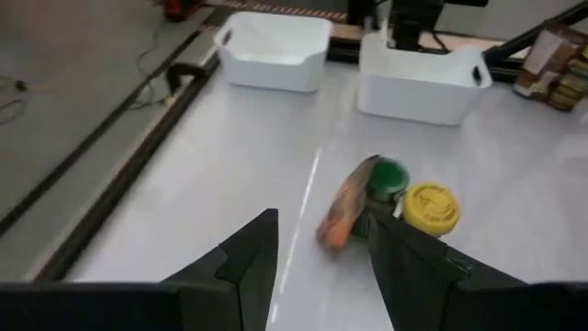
The lateral correction needed for the green-lidded jar located at (386, 179) is to the right.
To reach the yellow-lidded jar located at (430, 206), the hand has to go right.
The approach depth from the fingertips to the yellow-lidded jar located at (430, 206) is about 13.7 centimetres.
The approach depth from the fingertips to the green-lidded jar located at (386, 179) is about 16.7 centimetres.
